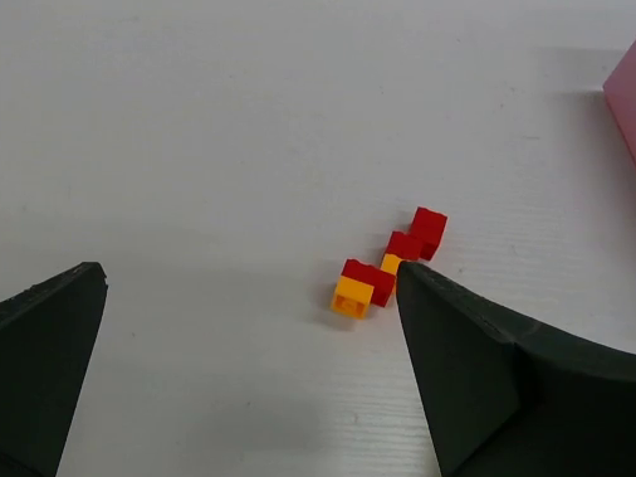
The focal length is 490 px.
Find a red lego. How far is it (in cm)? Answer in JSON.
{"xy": [429, 223], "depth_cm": 24.9}
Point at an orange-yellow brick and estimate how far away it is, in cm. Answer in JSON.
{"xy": [353, 293], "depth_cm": 21.7}
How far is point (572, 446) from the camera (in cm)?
6.4
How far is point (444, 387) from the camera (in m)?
0.110
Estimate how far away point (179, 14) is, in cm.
37.0
